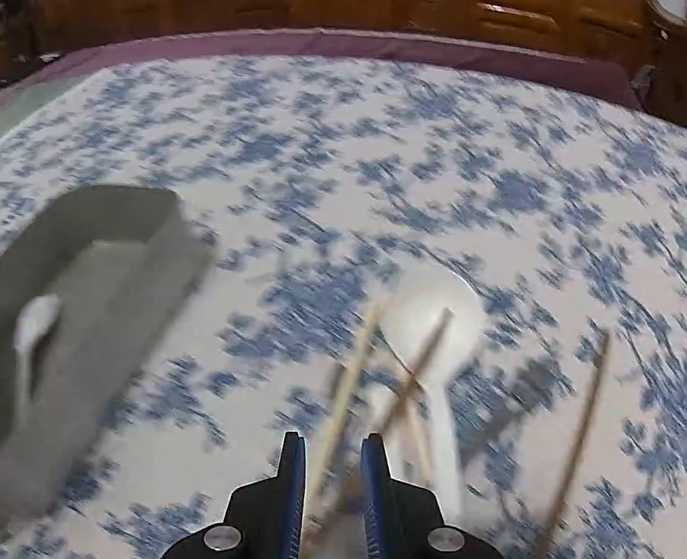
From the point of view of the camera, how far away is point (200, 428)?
21.9 centimetres

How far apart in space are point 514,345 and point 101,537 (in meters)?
0.24

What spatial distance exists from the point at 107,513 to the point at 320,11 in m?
1.29

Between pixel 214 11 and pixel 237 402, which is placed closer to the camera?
pixel 237 402

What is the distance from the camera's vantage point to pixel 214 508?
188mm

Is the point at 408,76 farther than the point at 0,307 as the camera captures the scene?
Yes

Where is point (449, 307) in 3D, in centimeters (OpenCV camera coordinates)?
(5.9, 1.5, 25.5)

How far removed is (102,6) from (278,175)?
156.6 centimetres

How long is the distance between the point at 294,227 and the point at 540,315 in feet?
0.57

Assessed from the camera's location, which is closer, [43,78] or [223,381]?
[223,381]

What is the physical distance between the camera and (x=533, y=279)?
0.930 feet

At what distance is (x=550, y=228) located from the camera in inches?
12.61

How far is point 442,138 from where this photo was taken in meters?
0.42

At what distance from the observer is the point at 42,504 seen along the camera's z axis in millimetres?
177

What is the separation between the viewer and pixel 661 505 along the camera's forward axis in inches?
6.73

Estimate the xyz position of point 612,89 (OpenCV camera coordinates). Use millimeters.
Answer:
(580, -429, 835)

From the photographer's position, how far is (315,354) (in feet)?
0.82

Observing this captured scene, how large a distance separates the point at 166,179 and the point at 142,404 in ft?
0.76

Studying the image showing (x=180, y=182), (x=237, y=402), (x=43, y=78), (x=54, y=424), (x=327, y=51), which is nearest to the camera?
(x=54, y=424)

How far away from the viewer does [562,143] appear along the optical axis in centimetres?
41.6

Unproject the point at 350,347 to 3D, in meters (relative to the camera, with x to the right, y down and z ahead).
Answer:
(0.004, 0.037, 0.251)

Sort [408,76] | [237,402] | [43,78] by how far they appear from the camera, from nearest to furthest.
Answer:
[237,402] < [408,76] < [43,78]

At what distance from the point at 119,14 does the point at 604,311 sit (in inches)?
68.22
